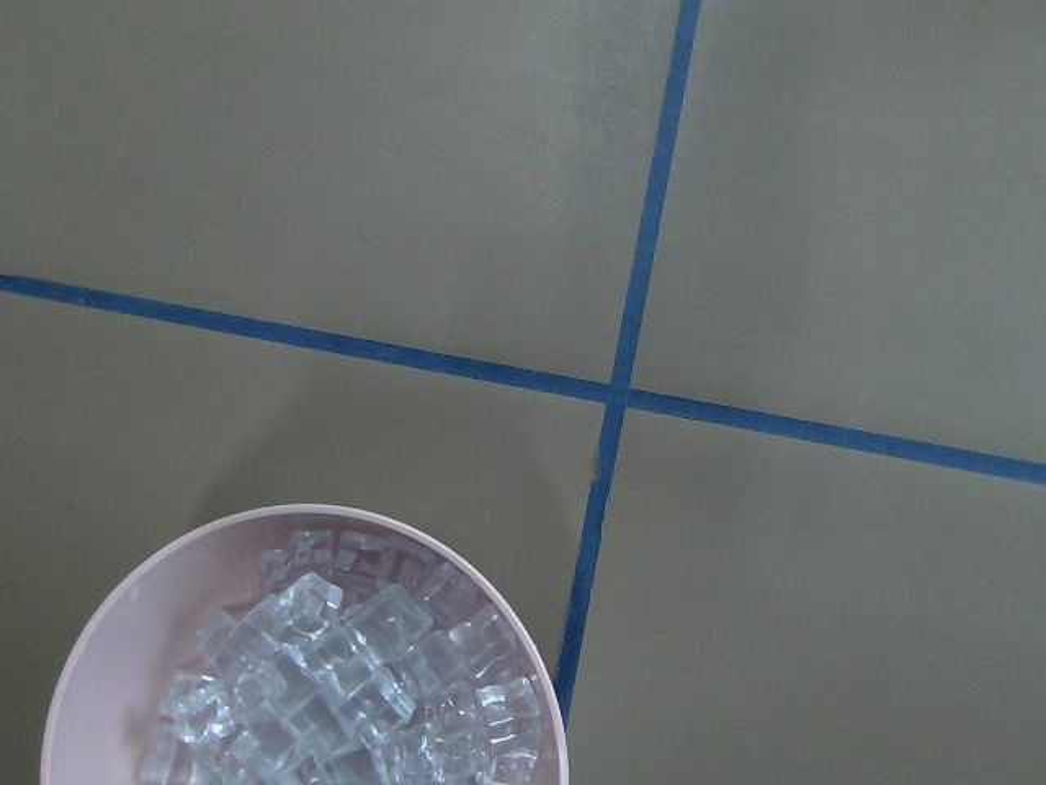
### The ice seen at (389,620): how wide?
2.9 centimetres or so.

